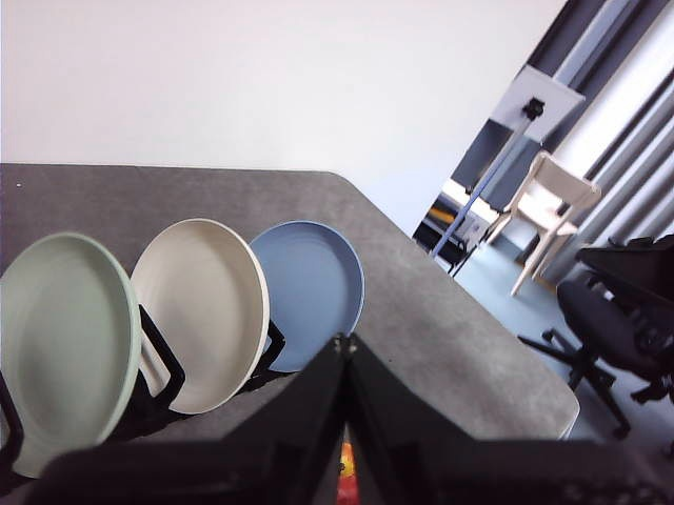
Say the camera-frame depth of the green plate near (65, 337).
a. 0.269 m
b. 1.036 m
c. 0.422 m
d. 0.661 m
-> c. 0.422 m
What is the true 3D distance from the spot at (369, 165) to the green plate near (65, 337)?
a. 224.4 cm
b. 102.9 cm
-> b. 102.9 cm
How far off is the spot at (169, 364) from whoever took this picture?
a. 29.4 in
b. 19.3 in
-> b. 19.3 in
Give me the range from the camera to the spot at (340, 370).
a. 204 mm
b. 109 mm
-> b. 109 mm
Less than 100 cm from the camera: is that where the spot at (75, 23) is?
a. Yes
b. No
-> a. Yes
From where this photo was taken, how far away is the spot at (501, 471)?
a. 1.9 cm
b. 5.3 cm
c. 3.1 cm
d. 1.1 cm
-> b. 5.3 cm
